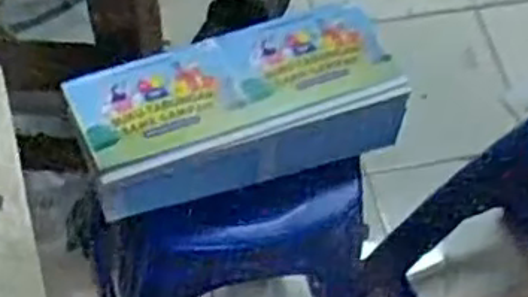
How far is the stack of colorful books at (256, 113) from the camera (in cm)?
81.3
